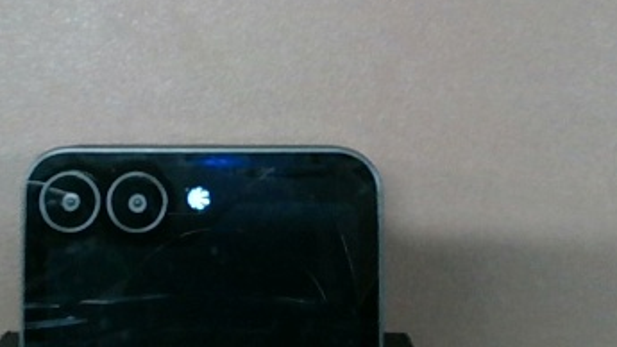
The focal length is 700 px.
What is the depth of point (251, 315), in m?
0.13
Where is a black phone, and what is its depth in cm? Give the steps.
Pixel: (201, 321)
Edge pixels: (22, 332), (381, 332)
Size in the image = 381 - 22 = 359 px
Actual size ≈ 6.9 cm
Depth = focal length · actual size / size in the image = 700 · 6.9 / 359 = 13.5 cm
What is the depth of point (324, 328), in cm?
13.3
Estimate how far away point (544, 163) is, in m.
0.16
